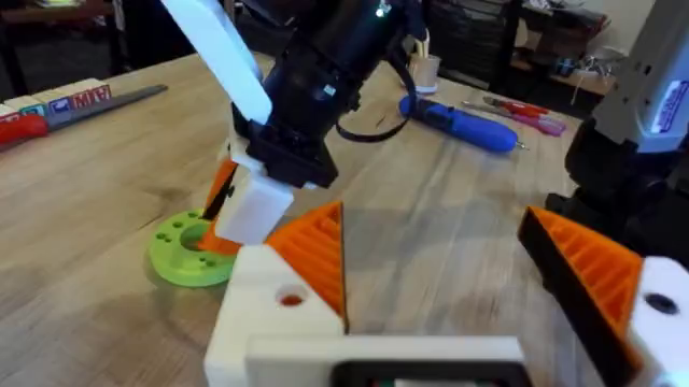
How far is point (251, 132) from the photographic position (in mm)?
244

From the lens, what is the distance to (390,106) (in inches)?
28.99

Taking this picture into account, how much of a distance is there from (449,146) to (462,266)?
27.6cm

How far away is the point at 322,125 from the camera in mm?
266

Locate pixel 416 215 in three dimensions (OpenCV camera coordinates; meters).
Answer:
(0.090, 0.022, 0.473)

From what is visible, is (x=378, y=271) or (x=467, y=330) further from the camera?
(x=378, y=271)

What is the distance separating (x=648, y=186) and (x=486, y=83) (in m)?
1.323

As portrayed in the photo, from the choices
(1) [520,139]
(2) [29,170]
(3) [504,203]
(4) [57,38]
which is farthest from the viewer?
(4) [57,38]

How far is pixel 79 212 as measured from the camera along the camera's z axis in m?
0.388

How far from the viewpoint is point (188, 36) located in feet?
0.678

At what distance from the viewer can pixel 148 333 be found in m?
0.297

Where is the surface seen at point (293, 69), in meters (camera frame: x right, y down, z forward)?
(-0.031, -0.081, 0.249)

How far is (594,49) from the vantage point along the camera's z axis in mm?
1838

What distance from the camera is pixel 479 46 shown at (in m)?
1.546

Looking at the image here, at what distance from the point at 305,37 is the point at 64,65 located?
10.326 feet

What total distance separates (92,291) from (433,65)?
28.22 inches

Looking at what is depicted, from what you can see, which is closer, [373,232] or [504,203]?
[373,232]

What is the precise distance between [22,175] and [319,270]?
16.55 inches

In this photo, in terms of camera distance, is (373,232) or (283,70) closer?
(283,70)

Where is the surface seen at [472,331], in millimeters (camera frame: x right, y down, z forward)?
(116, 119, 347)

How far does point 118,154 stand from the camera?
477 millimetres

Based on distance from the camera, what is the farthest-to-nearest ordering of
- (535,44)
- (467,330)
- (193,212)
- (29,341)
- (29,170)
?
1. (535,44)
2. (29,170)
3. (193,212)
4. (467,330)
5. (29,341)

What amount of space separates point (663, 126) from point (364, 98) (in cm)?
48.8
